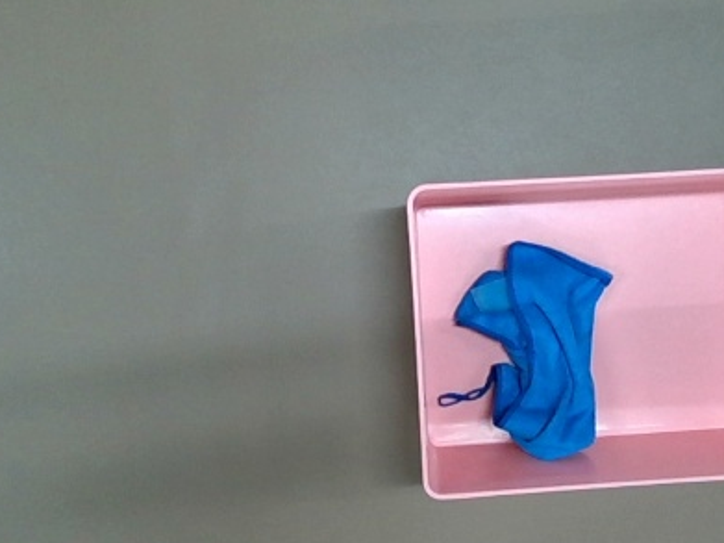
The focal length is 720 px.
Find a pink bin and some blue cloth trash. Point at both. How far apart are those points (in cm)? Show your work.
Pink bin: pixel (711, 367), depth: about 64.8 cm
Blue cloth trash: pixel (534, 306), depth: about 60.9 cm
Offset in the image plane: about 17.8 cm
Depth offset = 64.8 - 60.9 = 3.9 cm
Total distance = sqrt(offset in the image plane^2 + depth offset^2) = sqrt(17.8^2 + 3.9^2) = 18.2 cm
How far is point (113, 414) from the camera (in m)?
0.65
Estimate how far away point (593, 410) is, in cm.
61.1
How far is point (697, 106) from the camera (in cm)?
61.3
